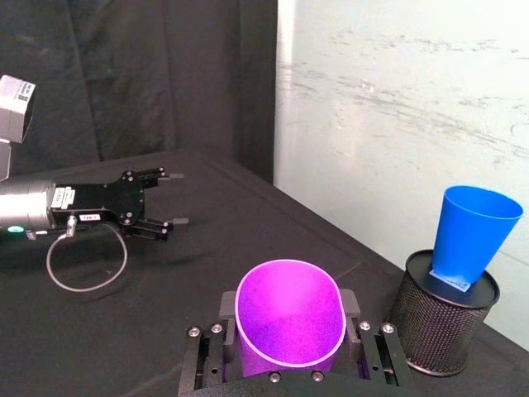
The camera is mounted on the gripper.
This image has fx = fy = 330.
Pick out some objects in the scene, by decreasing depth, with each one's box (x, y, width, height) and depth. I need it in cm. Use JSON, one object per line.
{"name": "black mesh container", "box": [388, 250, 111, 126], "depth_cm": 30.4}
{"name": "blue plastic cup", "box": [432, 186, 91, 98], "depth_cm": 27.7}

